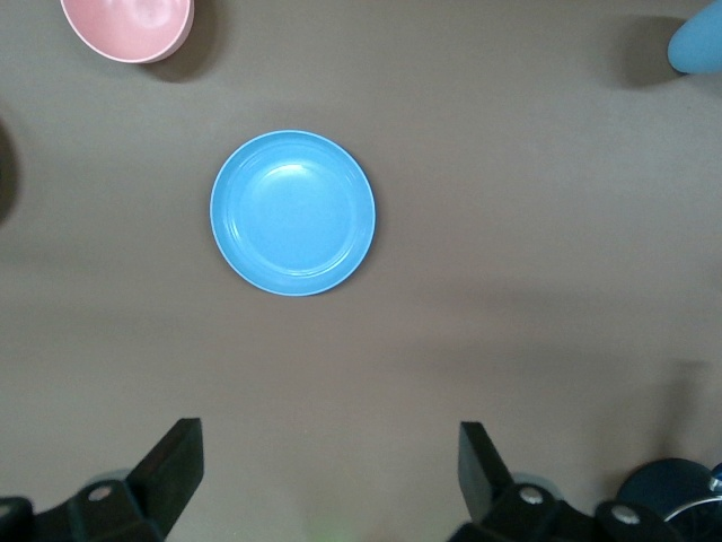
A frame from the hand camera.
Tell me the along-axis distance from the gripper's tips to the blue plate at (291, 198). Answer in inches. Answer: Approximately 15.4 inches.
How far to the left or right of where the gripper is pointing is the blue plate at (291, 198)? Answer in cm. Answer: Approximately 7.5 centimeters to the left.
